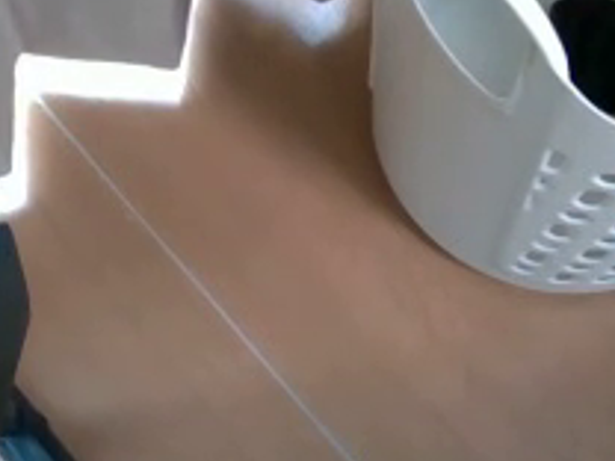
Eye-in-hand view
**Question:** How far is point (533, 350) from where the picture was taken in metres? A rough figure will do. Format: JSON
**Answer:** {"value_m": 0.80}

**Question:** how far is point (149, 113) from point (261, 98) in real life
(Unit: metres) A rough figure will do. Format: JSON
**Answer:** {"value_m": 0.10}

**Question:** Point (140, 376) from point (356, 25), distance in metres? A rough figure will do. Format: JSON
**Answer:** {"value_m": 0.38}

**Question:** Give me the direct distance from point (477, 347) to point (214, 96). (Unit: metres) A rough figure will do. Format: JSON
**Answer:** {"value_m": 0.32}

